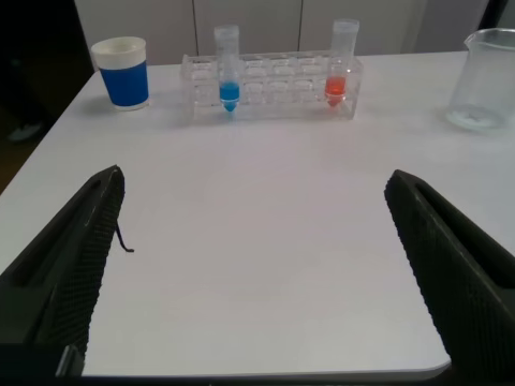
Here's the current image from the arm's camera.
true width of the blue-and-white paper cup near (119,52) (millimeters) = 63
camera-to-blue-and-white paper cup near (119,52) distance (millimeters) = 520
